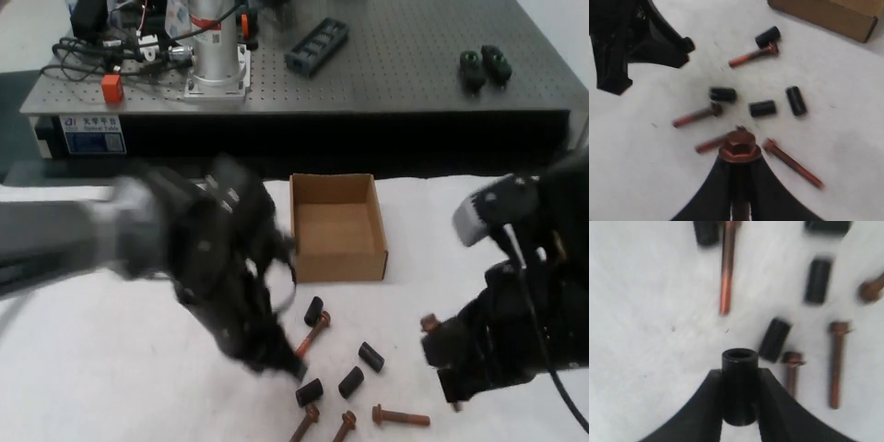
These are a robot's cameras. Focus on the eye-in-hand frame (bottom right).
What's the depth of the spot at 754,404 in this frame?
around 0.107 m
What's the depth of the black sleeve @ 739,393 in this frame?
around 0.103 m
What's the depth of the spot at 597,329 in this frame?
around 0.198 m
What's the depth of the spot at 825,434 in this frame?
around 0.063 m
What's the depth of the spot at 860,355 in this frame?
around 0.246 m
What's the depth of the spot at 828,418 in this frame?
around 0.232 m
